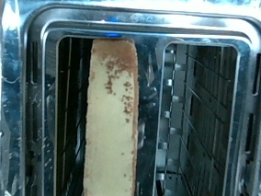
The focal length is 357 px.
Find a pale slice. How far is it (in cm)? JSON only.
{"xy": [112, 127], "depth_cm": 13.6}
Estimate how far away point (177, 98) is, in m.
0.308
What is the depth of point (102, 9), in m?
0.167
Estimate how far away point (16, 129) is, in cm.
17.9
